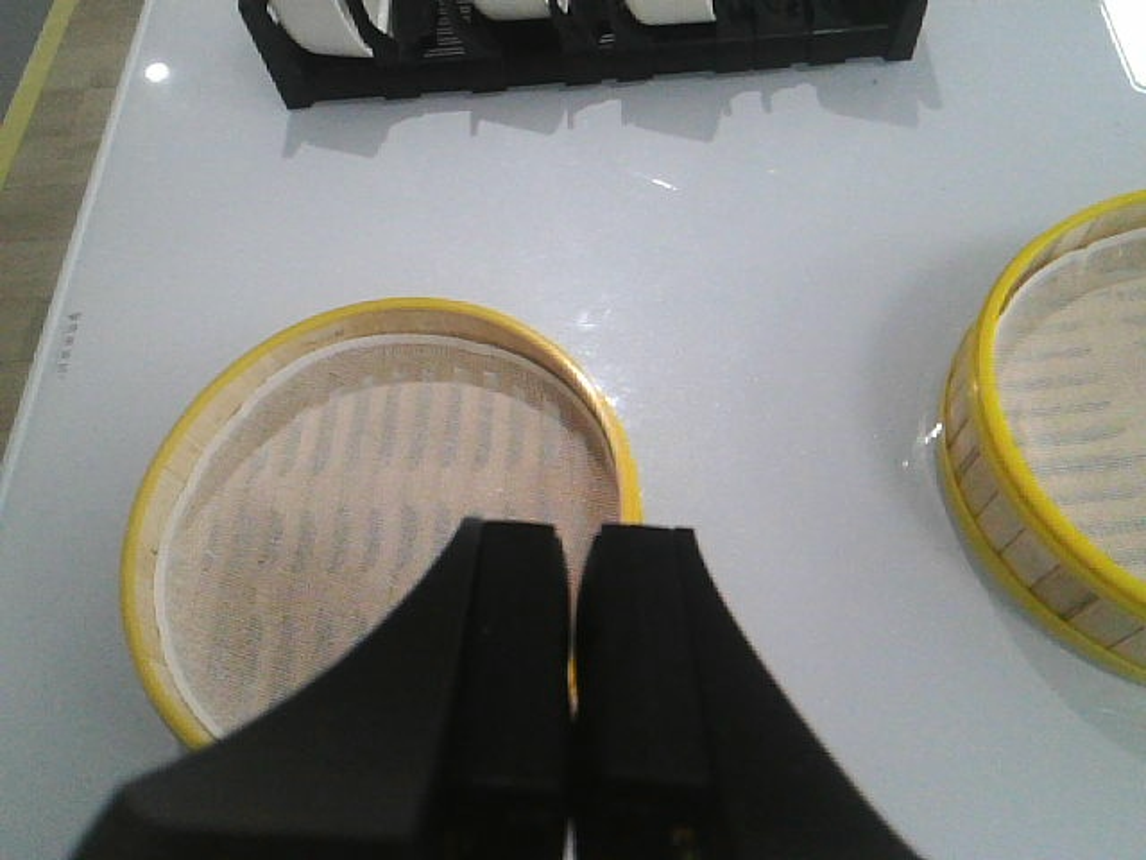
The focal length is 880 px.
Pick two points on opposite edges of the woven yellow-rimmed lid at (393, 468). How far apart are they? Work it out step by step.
True size ~ 21.8 cm
Edge pixels: (124, 590), (589, 381)
Size in pixels = sqrt((589 - 124)**2 + (590 - 381)**2) = 510 px
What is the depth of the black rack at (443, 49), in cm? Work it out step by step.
True size ~ 40.2 cm
Edge pixels: (262, 54), (910, 54)
Size in pixels = 910 - 262 = 648 px
Distance = focal length * true size / size in pixels = 880 * 40.2 / 648 = 54.6 cm
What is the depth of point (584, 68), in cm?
56.1
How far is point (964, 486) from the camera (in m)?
0.394
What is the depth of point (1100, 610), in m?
0.344
